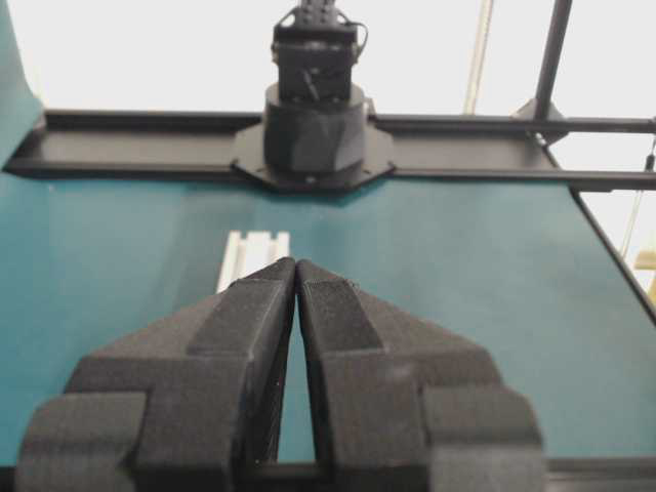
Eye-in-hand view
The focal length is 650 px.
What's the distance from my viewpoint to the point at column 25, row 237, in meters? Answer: 0.701 m or so.
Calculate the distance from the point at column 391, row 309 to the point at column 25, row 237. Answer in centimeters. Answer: Looks like 66.8 cm.
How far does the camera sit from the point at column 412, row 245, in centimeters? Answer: Its depth is about 70.4 cm.
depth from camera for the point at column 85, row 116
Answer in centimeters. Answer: That's 96.5 cm.
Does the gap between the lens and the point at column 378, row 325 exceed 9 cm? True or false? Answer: true
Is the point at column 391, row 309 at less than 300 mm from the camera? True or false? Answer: true
